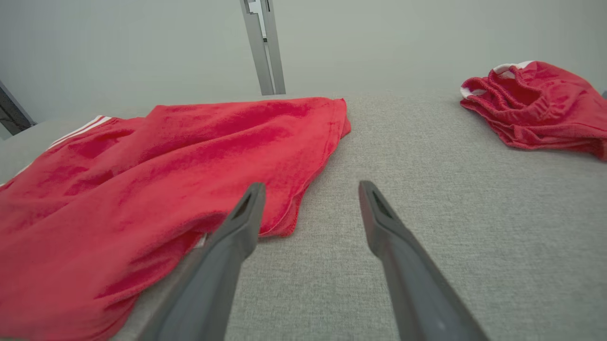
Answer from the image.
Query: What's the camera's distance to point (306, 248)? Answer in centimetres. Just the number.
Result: 16.9
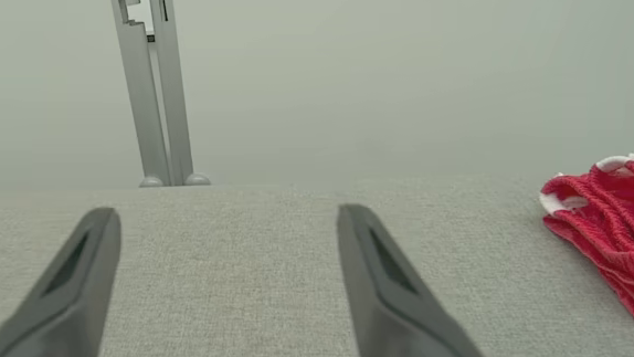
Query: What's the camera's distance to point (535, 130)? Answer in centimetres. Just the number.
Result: 79.8
